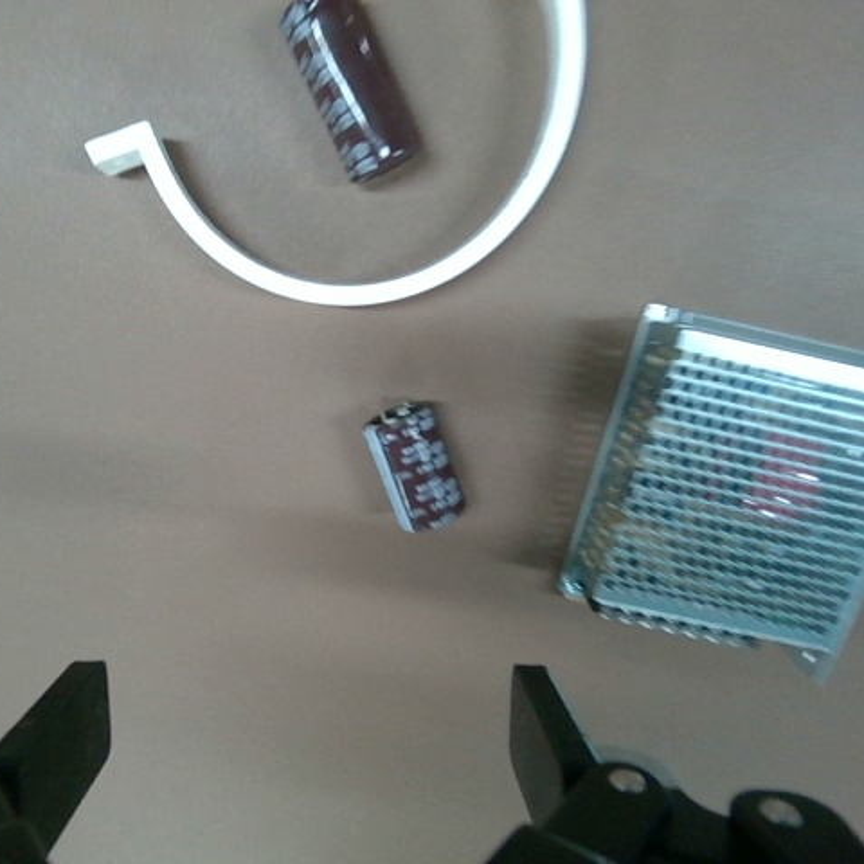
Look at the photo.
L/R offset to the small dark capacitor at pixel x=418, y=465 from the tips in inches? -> 1.4 inches to the right
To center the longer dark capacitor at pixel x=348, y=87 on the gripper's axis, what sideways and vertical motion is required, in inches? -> 0.3 inches to the right, 7.0 inches up
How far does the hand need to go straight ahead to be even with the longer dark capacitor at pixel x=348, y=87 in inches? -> approx. 3.7 inches
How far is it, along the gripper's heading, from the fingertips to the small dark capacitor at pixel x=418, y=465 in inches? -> approx. 4.5 inches
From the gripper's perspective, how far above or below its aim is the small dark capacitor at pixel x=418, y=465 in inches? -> 1.7 inches up
